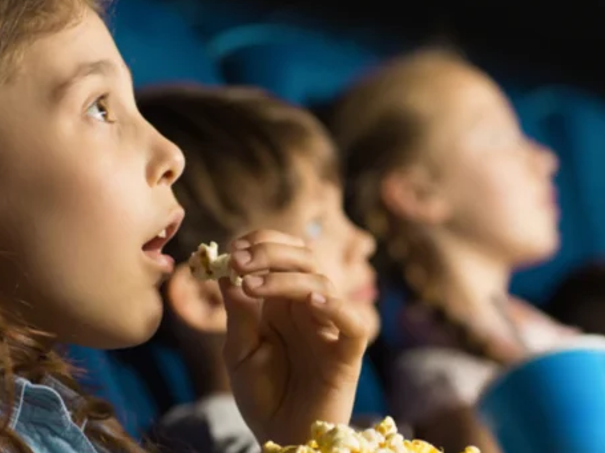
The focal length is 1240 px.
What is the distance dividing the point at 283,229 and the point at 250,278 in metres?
0.45

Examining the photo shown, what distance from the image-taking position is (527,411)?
1.07 m

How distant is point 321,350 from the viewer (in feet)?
2.84

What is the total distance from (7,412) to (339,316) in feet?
0.79

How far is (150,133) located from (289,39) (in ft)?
3.80

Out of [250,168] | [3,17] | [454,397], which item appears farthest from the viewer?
[454,397]

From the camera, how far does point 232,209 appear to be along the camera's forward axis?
1270 millimetres

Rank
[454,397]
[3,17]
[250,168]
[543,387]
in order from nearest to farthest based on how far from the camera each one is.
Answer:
[3,17] < [543,387] < [250,168] < [454,397]

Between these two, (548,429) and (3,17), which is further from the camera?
(548,429)

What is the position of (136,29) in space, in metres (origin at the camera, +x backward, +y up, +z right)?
(-1.50, 0.24, -0.20)

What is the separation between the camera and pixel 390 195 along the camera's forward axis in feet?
5.91

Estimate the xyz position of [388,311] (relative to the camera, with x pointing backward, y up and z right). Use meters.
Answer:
(-1.78, -0.12, 0.12)

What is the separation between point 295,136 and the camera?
4.37 ft

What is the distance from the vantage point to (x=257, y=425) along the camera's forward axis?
89cm

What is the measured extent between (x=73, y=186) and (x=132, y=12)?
79cm

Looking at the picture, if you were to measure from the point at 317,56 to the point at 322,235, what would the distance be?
69 centimetres

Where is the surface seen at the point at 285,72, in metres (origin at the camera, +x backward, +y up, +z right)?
(-1.80, 0.22, -0.03)

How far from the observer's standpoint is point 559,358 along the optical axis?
3.48 feet

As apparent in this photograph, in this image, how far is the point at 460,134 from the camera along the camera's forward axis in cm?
182

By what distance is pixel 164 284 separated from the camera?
48.7 inches

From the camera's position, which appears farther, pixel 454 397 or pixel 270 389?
pixel 454 397

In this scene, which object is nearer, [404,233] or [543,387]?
[543,387]
